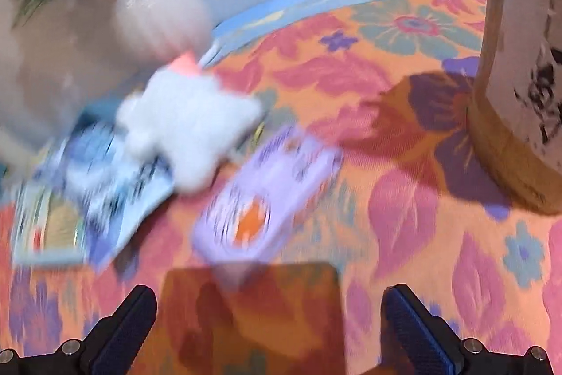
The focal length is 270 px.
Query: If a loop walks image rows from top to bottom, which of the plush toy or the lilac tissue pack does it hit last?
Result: the lilac tissue pack
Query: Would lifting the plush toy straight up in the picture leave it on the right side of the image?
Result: no
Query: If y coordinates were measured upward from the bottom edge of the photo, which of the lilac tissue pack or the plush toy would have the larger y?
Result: the plush toy
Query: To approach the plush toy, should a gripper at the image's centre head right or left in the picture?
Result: left
